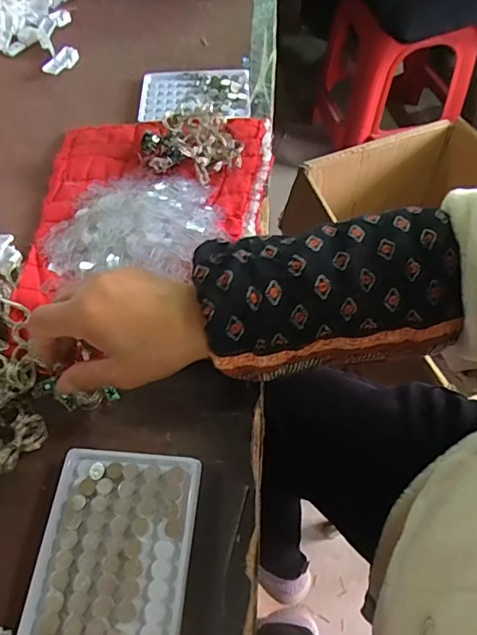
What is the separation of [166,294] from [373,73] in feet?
4.19

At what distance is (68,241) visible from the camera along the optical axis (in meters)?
0.45

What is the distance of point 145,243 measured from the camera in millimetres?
432

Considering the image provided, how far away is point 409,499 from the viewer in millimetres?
439

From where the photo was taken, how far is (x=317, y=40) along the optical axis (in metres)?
1.96

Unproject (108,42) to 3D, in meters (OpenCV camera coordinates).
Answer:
(-0.178, -0.376, 0.645)

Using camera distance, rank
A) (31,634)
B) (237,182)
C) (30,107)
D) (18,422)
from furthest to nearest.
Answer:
(30,107) → (237,182) → (18,422) → (31,634)

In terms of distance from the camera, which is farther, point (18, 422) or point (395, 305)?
point (18, 422)

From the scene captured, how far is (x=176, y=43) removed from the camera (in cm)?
64.0

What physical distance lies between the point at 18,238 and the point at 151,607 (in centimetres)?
35.2

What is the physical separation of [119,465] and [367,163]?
0.72 meters

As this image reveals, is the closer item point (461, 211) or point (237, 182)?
point (461, 211)

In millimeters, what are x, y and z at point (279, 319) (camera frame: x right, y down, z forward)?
(26, 1, 292)

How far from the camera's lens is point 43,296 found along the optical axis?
0.42m

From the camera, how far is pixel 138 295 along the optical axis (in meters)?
0.30

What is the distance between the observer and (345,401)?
0.49m

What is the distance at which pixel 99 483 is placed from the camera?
0.33 m

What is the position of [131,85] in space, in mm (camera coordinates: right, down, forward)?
(-136, -294, 597)

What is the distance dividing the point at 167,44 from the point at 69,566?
2.058 feet

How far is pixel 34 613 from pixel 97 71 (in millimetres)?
601

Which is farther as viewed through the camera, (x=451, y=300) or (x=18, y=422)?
(x=18, y=422)

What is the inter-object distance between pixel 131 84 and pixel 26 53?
0.17 m

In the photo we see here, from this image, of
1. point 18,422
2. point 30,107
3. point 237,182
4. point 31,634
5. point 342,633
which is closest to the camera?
point 31,634
